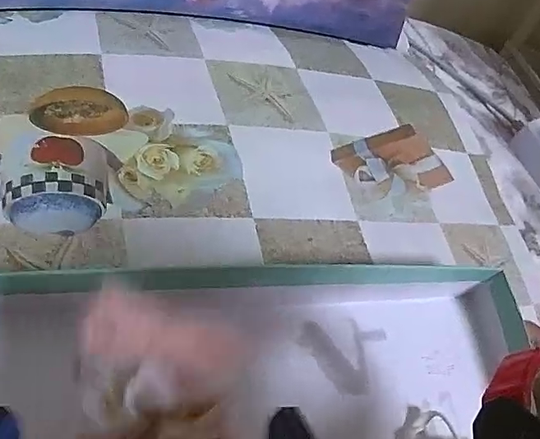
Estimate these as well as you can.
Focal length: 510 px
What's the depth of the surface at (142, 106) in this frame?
Depth: 0.275 meters.

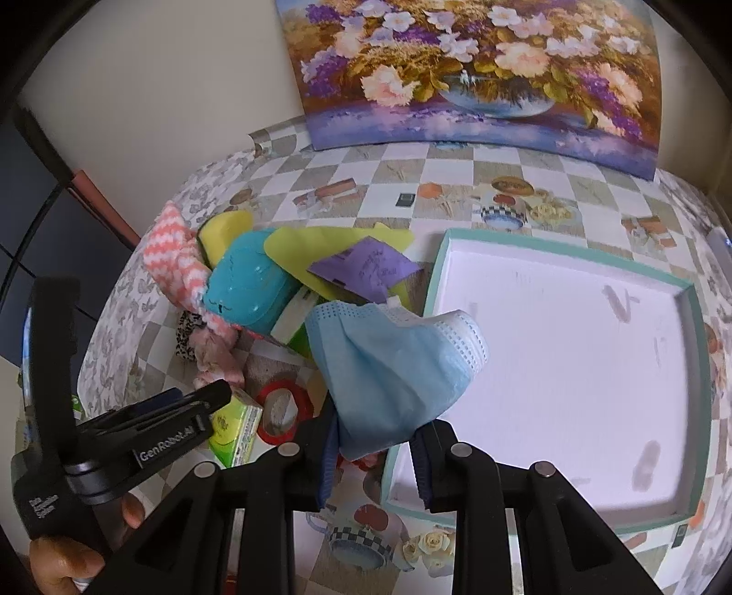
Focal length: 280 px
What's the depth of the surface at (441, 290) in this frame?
Depth: 0.236 meters.

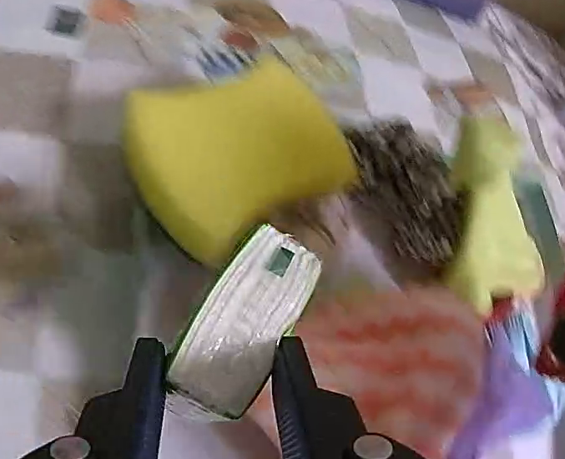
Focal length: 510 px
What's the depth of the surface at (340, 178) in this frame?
Depth: 0.239 meters.

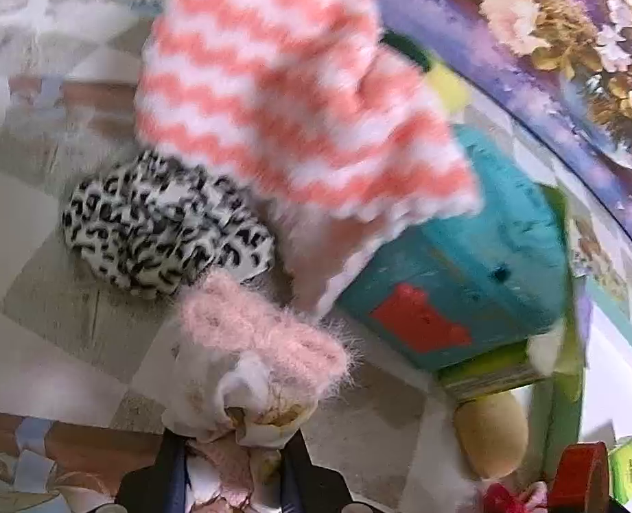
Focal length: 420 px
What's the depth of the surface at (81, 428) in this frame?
Depth: 0.130 meters.

